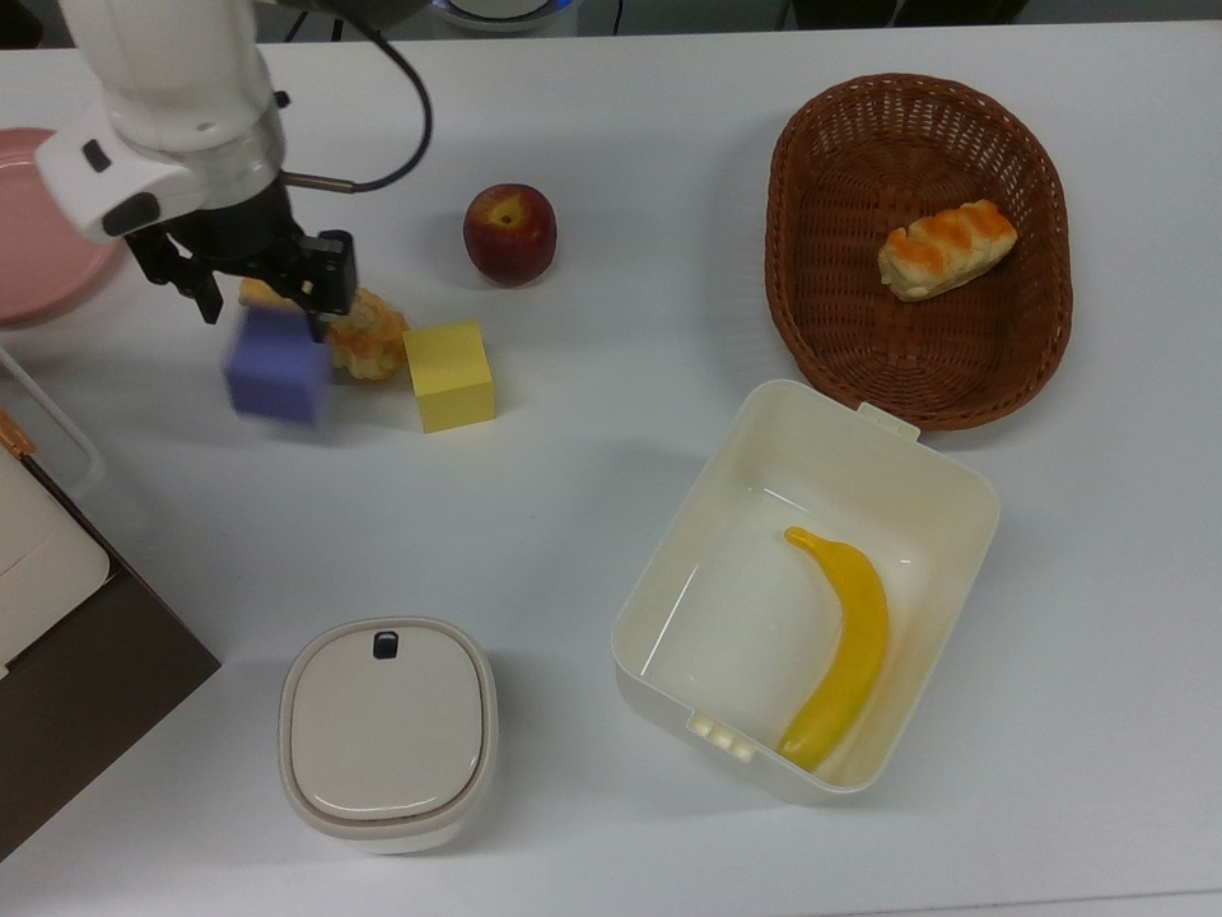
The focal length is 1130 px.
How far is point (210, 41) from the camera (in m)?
0.534
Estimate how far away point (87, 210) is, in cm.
59.1
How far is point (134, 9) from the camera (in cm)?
50.4
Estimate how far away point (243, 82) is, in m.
0.576
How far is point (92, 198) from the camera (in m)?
0.592
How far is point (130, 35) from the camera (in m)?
0.514
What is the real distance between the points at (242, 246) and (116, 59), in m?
0.154
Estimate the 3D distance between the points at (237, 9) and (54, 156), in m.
0.143
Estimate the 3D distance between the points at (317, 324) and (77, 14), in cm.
28.9
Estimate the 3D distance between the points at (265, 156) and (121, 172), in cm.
7.4
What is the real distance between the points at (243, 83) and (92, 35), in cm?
7.7
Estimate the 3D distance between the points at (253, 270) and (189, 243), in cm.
5.1
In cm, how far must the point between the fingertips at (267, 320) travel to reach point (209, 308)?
4.0
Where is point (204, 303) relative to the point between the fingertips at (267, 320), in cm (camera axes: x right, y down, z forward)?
-3.6, -0.8, -2.7
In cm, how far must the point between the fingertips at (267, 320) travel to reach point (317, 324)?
4.9
